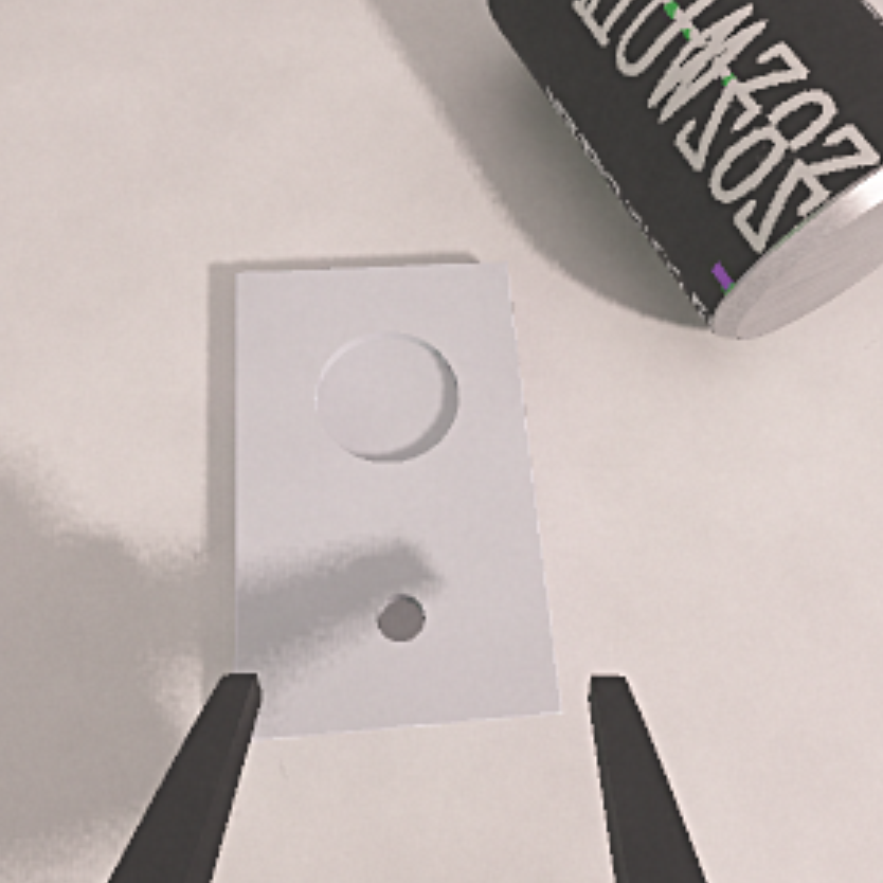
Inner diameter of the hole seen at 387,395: 3.6 cm
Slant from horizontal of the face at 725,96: 43°
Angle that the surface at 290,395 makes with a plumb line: 90°
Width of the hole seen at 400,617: 1.1 cm
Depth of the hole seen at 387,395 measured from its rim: 0.4 cm
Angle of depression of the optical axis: 68°
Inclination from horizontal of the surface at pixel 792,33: 14°
